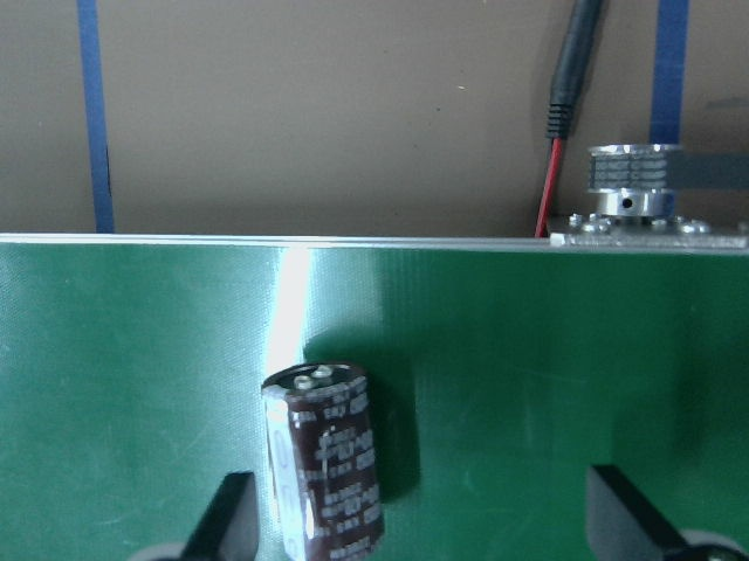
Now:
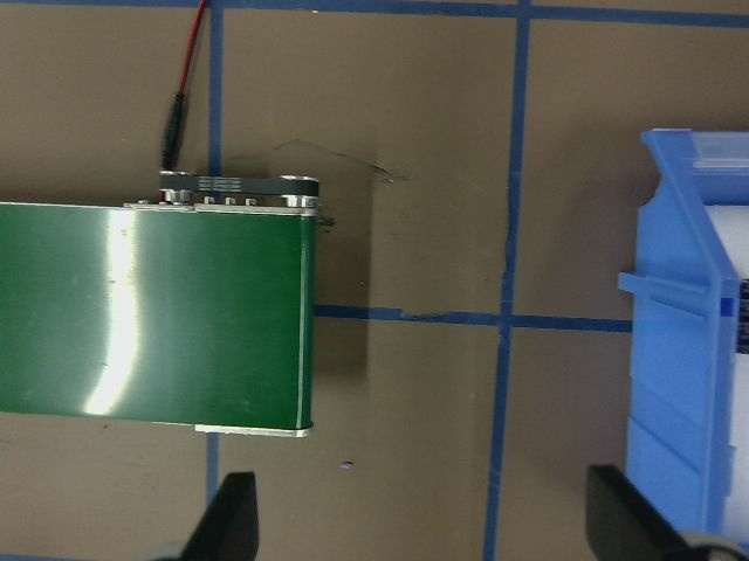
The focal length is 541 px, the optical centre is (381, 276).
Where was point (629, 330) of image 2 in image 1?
out of view
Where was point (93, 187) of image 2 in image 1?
[400, 185]
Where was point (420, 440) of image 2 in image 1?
out of view
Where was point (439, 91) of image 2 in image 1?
out of view
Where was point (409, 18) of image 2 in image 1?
out of view
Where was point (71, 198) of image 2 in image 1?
[360, 207]
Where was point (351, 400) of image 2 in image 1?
out of view
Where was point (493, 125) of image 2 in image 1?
out of view
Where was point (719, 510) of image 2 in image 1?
out of view
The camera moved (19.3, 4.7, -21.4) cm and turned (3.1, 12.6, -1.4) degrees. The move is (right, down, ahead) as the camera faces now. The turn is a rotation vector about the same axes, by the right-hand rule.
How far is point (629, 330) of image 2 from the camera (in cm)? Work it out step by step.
Same point in image 1: out of view, so can't triangulate
Depth by eye ≈ 43.6 cm
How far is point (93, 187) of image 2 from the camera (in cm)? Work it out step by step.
Same point in image 1: (400, 185)
Lens distortion: small
Without the rotation = (400, 185) rotated by (-3.1, -12.6, 1.4) degrees = (282, 213)
Shift in x = 282 - 93 = 189 px
Pixels from centre = 282 - 381 = -99 px
Depth = (focal length · move right - pixels from centre · move ahead) / shift = (541 · 19.3 - (-99) · (-21.4)) / 189 = (10441.3 - 2118.6) / 189 = 8322.7 / 189 = 44.0 cm
